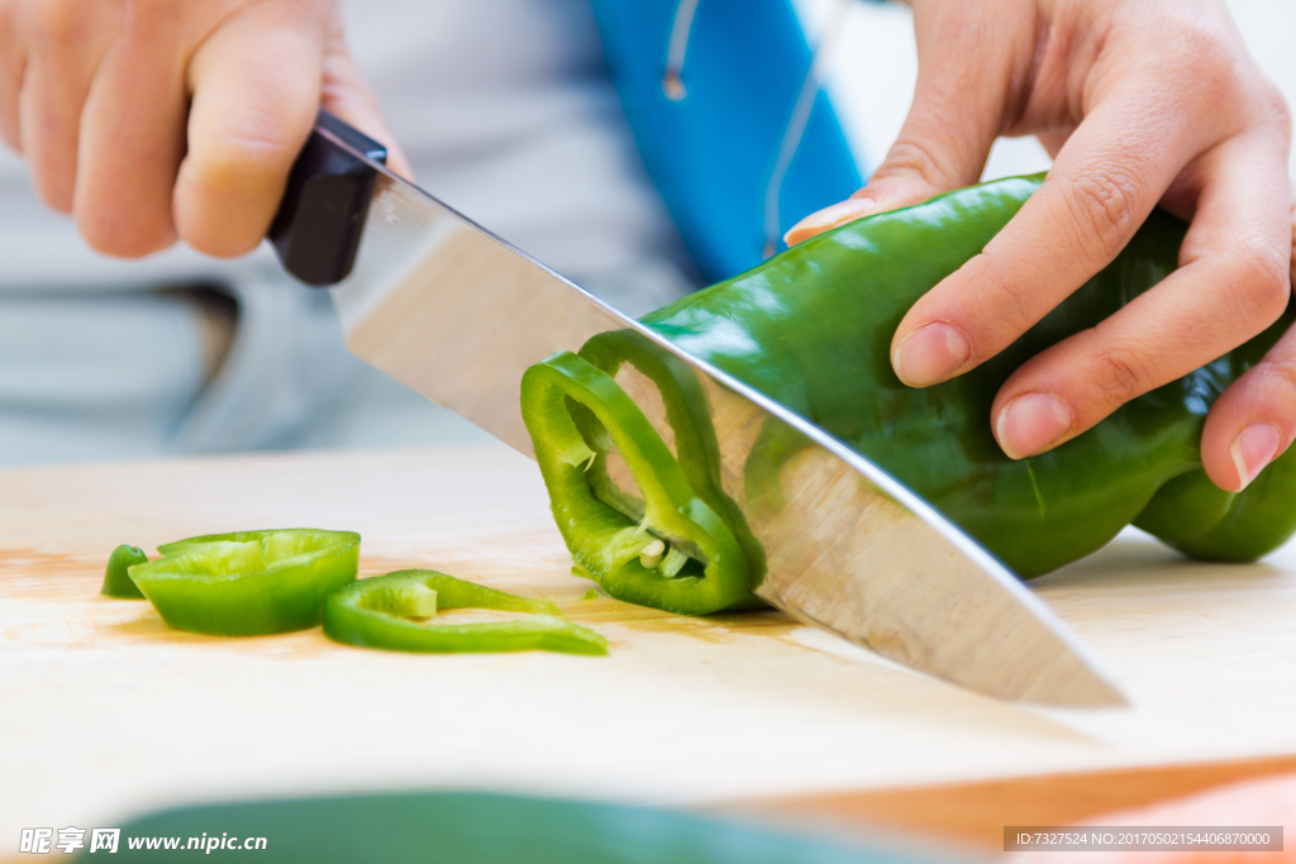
distance from the kitchen knife @ column 827, row 490 to the sliced green pepper ring @ column 423, row 598 (centimeters)? -> 8.0
distance from the black knife handle @ column 325, row 205 to the surface at column 189, row 103 (centimeters)? -> 4.5
distance from the surface at column 71, row 388 to the surface at column 270, row 0 (centimeters)? -> 16.8
Depth to the black knife handle, please. Answer in centimeters. -> 40.5
Give the depth of the kitchen knife relative to the camera. Answer in centimeters. -> 31.7
What's the distance from my viewpoint to the surface at column 270, row 0 (centimeters)? -> 41.6
